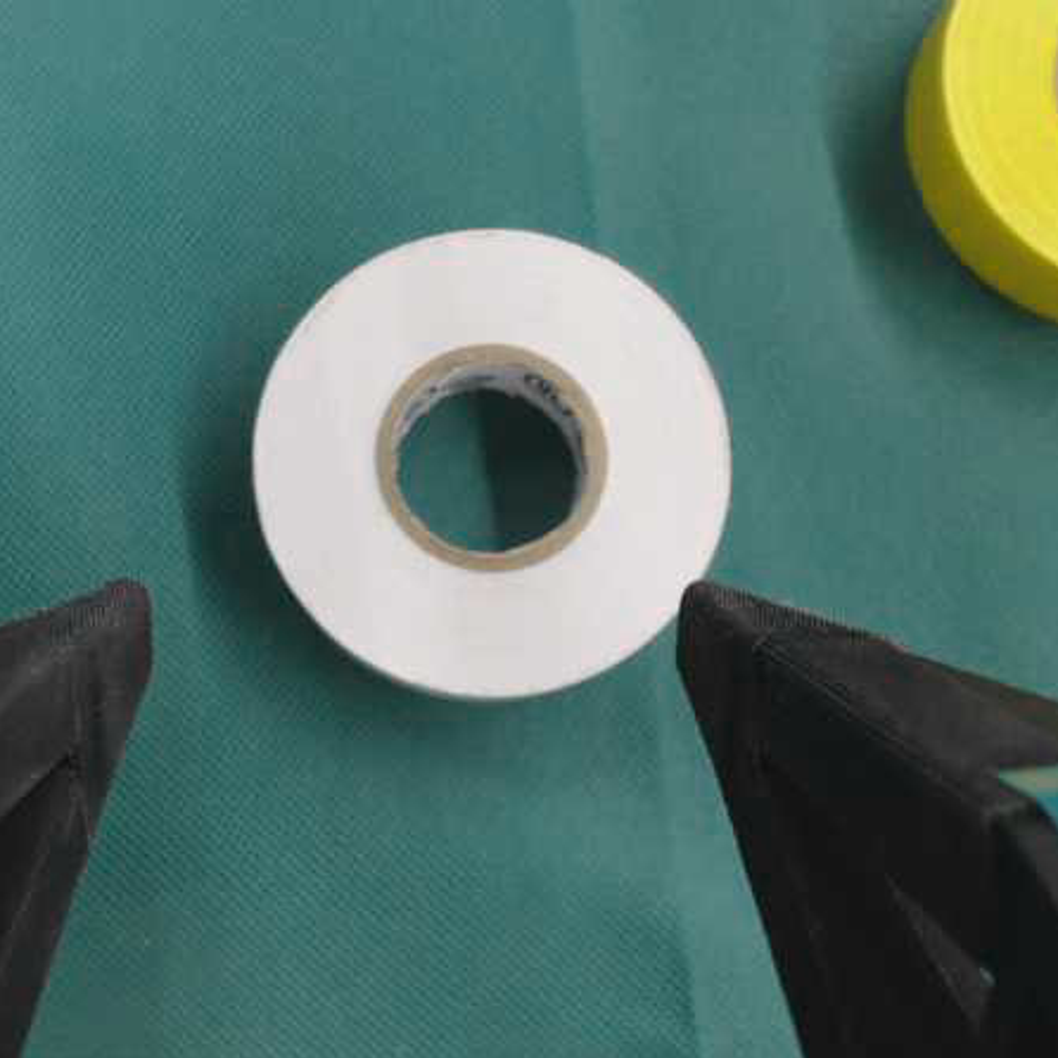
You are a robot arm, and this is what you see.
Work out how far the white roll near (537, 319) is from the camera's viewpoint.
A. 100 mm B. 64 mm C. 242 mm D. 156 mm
C
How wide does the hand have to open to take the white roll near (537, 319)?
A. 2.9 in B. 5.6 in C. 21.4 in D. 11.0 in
A
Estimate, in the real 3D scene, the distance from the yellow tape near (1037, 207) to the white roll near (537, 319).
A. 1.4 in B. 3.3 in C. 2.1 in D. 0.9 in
B
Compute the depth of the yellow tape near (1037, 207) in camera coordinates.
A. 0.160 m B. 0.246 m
B
